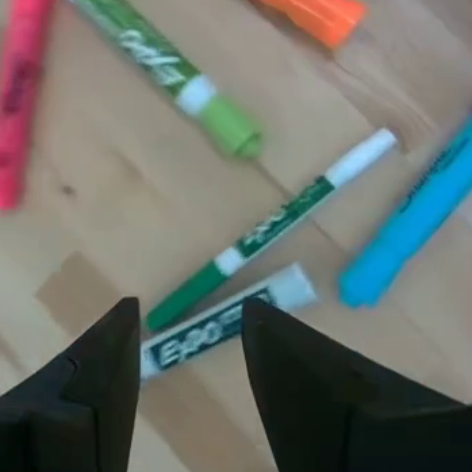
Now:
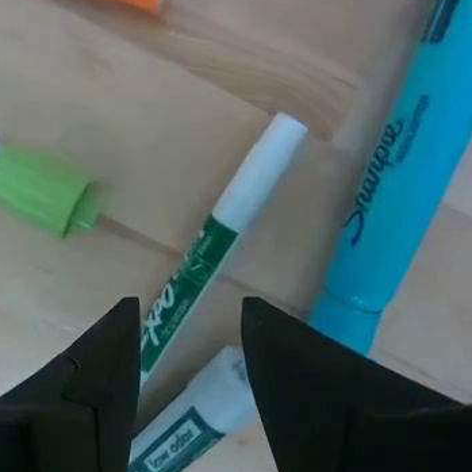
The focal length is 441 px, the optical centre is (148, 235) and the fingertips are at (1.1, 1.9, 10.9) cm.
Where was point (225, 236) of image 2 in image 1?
[326, 187]
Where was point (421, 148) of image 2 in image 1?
[457, 165]
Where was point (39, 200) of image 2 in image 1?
[229, 131]
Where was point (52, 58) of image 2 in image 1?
[264, 59]
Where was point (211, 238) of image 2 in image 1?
[318, 186]
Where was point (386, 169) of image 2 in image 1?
[433, 174]
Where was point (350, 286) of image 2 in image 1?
[393, 237]
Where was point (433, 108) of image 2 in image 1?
[471, 146]
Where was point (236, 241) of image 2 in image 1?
[331, 193]
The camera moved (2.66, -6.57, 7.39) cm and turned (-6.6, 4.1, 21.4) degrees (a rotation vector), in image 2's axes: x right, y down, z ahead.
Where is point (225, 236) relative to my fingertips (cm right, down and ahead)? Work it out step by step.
Same point in image 1: (326, 187)
Lens distortion: small
Corrected for the turn = (326, 187) rotated by (6.6, -4.1, -21.4) degrees = (256, 81)
Disparity in y = 81 - 236 = -155 px
Pixels from centre = 81 - 235 = -154 px
Depth = (focal length * move down - pixels from centre * move ahead) / disparity = (441 * (-6.57) - (-154) * 7.39) / (-155) = (-2897.37 - (-1138.06)) / (-155) = -1759.31 / (-155) = 11.4 cm
Right of the camera = (x - centre x) * depth / focal length = (225 - 148) * 11.4 / 441 = 2.0 cm
Down from the camera = (y - centre y) * depth / focal length = (236 - 235) * 11.4 / 441 = 0.0 cm
From the fingertips = (right, down, depth) - fingertips = (2.0, 0.0, 11.4) - (1.1, 1.9, 10.9) = (0.9, -1.9, 0.5) cm
Between the fingers? maybe
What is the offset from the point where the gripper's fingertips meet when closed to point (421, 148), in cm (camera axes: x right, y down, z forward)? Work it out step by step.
Same point in image 1: (457, 165)
Lens distortion: small
Corrected for the turn = (457, 165) rotated by (6.6, -4.1, -21.4) degrees = (369, 14)
Disparity in y = 14 - 148 = -134 px
Pixels from centre = 14 - 235 = -221 px
Depth = (focal length * move down - pixels from centre * move ahead) / disparity = (441 * (-6.57) - (-221) * 7.39) / (-134) = (-2897.37 - (-1633.19)) / (-134) = -1264.18 / (-134) = 9.4 cm
Right of the camera = (x - centre x) * depth / focal length = (421 - 148) * 9.4 / 441 = 5.8 cm
Down from the camera = (y - centre y) * depth / focal length = (148 - 235) * 9.4 / 441 = -1.9 cm
From the fingertips = (right, down, depth) - fingertips = (5.8, -1.9, 9.4) - (1.1, 1.9, 10.9) = (4.7, -3.8, -1.5) cm
Between the fingers? no
